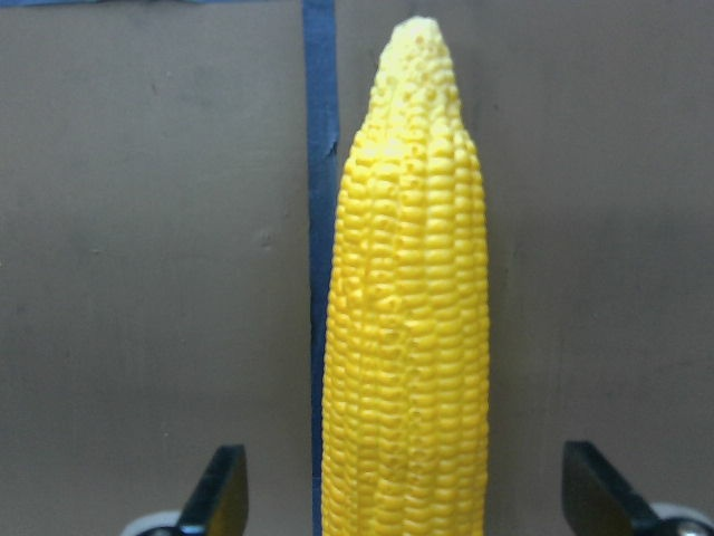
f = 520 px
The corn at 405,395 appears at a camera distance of 13.7 centimeters.
